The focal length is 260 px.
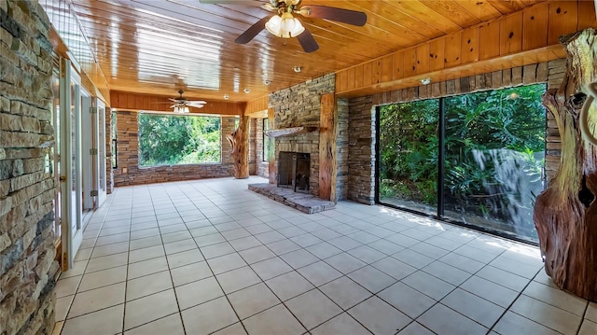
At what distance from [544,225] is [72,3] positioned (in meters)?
4.56

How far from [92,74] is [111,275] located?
3018mm

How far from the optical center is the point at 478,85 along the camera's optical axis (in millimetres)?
3273

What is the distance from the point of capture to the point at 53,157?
2156mm

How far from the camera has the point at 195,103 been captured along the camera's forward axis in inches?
241

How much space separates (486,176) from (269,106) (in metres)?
4.80

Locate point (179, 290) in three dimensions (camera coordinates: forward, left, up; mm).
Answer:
(2045, 925, -958)

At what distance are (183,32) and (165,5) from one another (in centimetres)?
60

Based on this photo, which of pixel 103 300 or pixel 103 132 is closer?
pixel 103 300

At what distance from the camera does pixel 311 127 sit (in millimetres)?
5051

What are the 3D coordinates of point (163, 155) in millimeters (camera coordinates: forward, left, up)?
(8172, 4191, 377)

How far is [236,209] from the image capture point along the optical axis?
450 centimetres

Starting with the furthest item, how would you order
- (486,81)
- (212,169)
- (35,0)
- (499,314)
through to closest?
1. (212,169)
2. (486,81)
3. (499,314)
4. (35,0)

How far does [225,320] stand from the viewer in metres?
1.71

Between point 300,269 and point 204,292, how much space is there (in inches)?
32.8

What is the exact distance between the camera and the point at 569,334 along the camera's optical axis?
1.62 m

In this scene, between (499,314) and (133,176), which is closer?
(499,314)

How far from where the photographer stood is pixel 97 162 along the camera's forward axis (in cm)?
456

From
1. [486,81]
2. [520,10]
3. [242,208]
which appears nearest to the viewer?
[520,10]

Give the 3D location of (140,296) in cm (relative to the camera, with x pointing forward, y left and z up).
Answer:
(196, 118, -96)

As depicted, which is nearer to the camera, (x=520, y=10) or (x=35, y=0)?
(x=35, y=0)

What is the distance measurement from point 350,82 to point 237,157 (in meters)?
4.77

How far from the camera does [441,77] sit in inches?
137
